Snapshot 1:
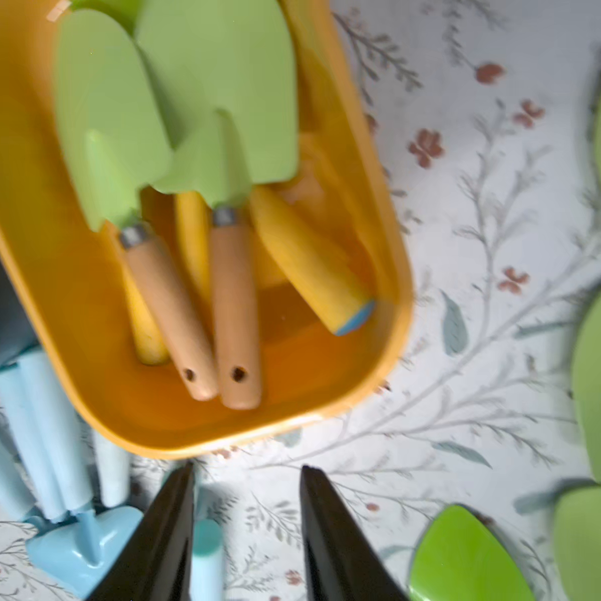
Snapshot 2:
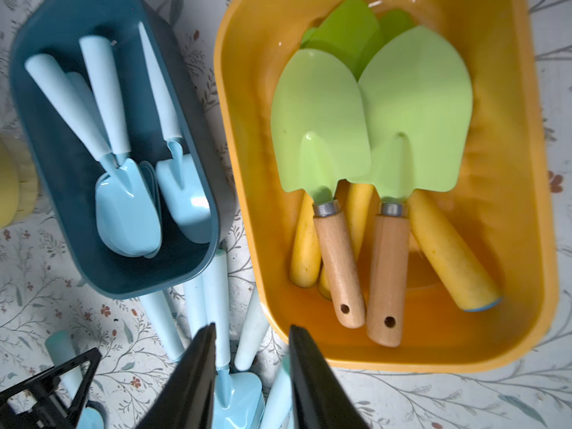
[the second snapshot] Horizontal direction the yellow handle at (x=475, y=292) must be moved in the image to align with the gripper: left.
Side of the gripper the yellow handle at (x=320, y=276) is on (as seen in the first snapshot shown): right
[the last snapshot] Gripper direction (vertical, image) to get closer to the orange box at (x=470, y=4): up.
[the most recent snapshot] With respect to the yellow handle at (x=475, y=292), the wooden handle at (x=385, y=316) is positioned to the left in the frame.
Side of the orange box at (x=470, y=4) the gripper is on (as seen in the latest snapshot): left
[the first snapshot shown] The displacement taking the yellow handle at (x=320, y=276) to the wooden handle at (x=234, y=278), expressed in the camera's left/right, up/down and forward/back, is 1.6 inches left, 0.0 inches down and 0.0 inches forward.
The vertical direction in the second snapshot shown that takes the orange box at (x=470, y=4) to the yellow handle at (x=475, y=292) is down.
